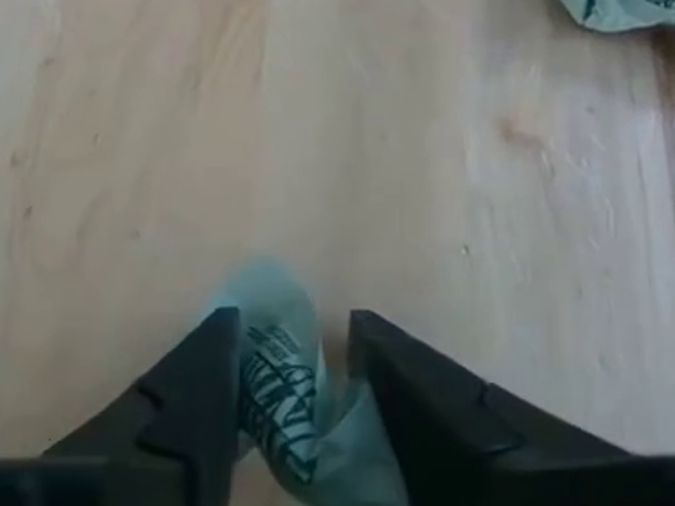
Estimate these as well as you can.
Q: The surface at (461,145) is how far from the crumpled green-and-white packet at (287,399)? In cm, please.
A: Just about 6.8 cm.
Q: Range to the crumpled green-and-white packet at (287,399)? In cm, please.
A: It's about 8.9 cm away.
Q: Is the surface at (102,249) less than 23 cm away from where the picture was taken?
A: Yes.
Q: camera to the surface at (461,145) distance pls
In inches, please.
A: I'd say 5.0 in.
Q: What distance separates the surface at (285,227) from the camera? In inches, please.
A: I'd estimate 4.6 in.
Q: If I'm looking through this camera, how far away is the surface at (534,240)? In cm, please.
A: It's 12.6 cm away.
